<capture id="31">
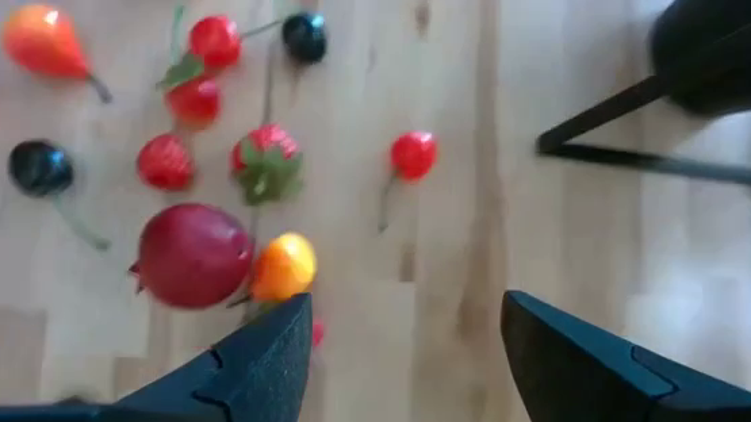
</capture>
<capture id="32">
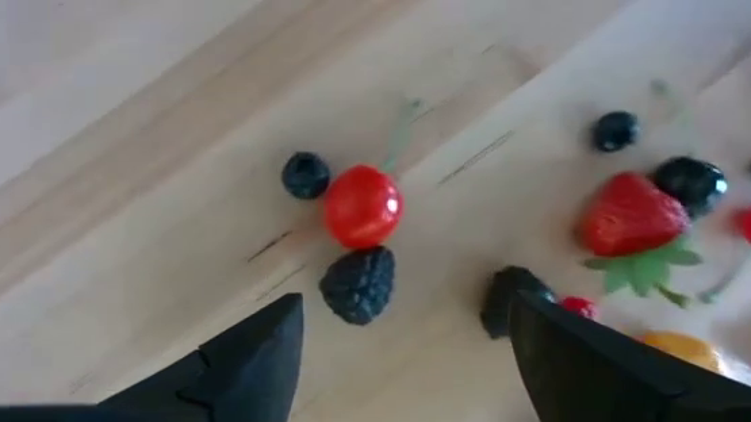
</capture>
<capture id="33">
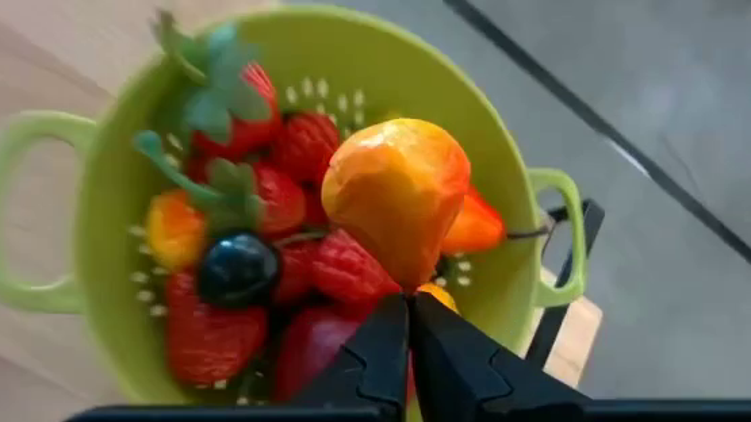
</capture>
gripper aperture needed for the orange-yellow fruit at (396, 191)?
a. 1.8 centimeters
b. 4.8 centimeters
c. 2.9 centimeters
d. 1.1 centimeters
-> c. 2.9 centimeters
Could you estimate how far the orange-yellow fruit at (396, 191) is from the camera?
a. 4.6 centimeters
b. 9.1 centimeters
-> b. 9.1 centimeters
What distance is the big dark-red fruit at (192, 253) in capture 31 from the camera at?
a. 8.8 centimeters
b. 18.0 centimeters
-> b. 18.0 centimeters
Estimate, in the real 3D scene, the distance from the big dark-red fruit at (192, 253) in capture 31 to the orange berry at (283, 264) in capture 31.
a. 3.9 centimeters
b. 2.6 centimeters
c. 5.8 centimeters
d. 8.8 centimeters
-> a. 3.9 centimeters
